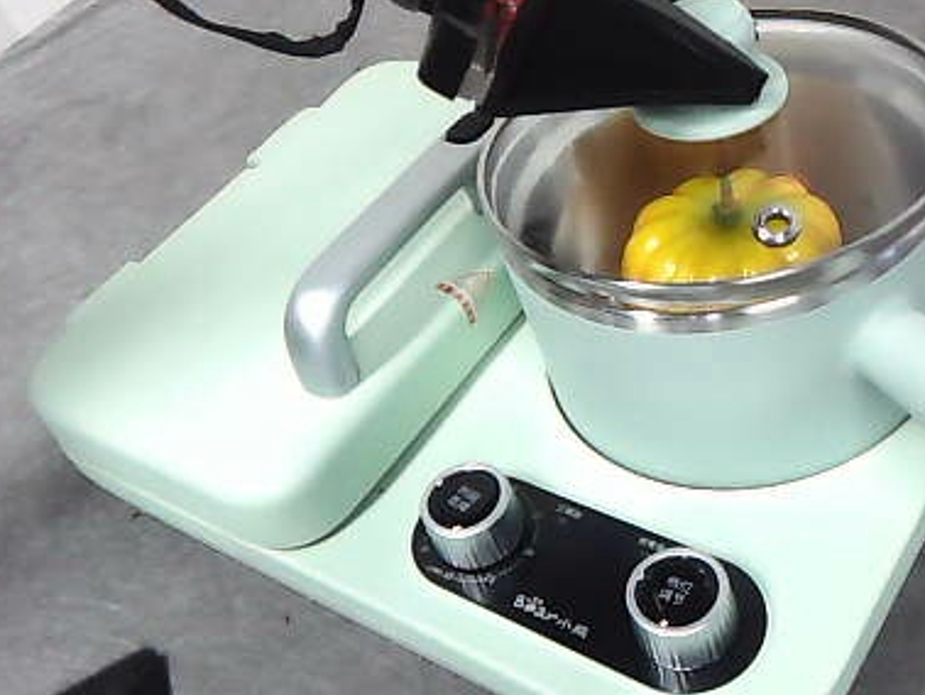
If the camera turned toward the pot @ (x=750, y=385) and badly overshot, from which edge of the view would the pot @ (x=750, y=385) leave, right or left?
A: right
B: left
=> B: left
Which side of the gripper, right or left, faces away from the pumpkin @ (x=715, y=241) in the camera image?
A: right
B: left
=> B: left
